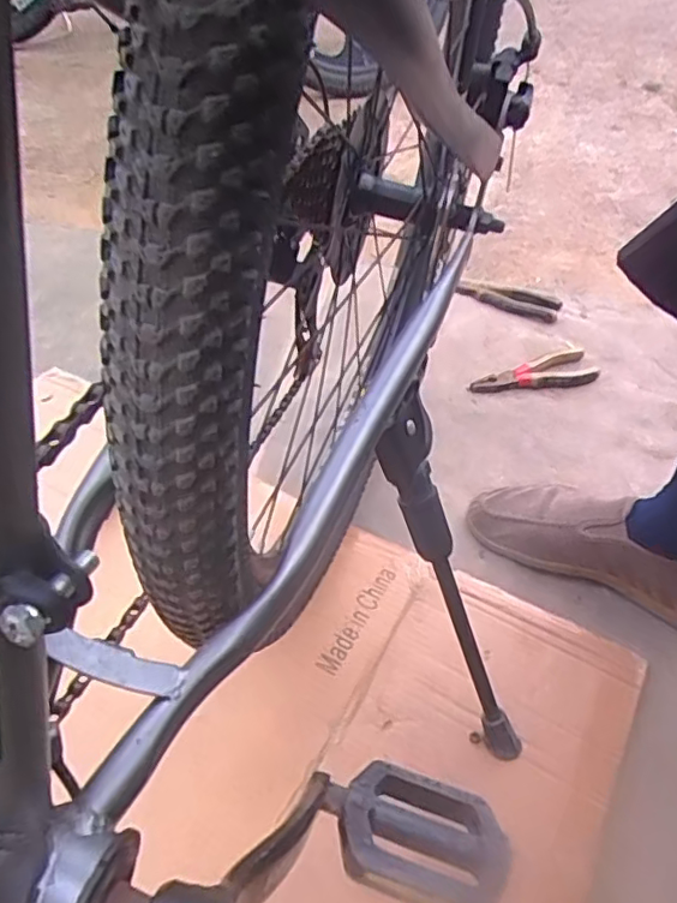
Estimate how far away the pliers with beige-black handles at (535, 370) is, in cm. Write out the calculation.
Endpoints: (468, 390), (599, 368)
Actual size ≈ 16.9 cm
Apparent size = √((599 − 468)² + (390 − 368)²) = 133 px
Focal length ≈ 680 px
Depth = focal length × actual size ÷ apparent size = 680 × 16.9 ÷ 133 = 86.4 cm
